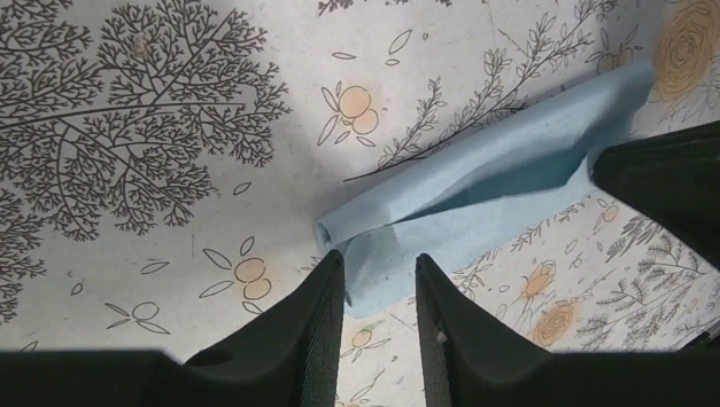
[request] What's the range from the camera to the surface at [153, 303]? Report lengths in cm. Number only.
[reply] 14.7
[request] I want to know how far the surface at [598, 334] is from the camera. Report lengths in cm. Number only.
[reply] 27.4
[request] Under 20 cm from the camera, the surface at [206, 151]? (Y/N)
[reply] Y
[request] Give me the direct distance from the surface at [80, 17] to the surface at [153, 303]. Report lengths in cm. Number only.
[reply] 7.9
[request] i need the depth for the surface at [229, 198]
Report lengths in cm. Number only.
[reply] 14.2
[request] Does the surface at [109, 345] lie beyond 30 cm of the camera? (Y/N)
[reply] N
